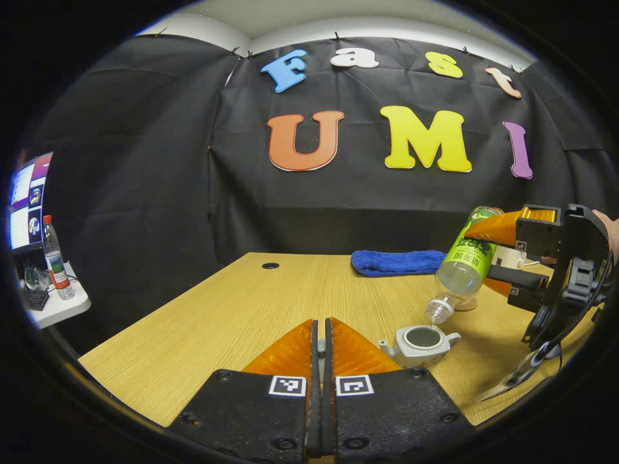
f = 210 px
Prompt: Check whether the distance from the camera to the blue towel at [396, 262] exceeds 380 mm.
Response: yes

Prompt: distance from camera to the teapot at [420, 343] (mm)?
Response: 158 mm

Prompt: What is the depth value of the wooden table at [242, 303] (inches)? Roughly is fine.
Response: 14 in

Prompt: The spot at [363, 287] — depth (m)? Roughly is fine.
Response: 0.44 m

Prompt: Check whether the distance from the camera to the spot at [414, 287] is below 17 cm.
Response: no

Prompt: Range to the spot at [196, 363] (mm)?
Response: 177 mm

